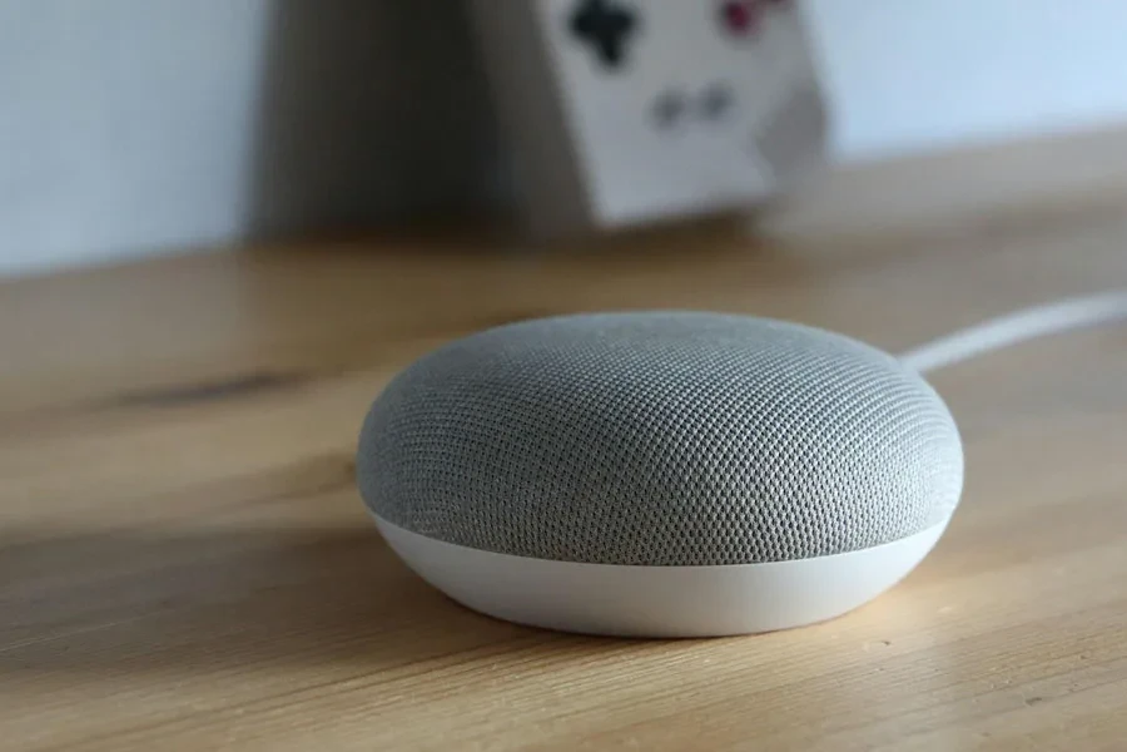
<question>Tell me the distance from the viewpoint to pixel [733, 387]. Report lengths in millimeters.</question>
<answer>350 mm or so.</answer>
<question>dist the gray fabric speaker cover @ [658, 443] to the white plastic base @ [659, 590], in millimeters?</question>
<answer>The distance is about 24 mm.</answer>
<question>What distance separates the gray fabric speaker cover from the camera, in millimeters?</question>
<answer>340 mm.</answer>
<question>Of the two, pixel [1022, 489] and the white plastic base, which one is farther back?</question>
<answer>Pixel [1022, 489].</answer>
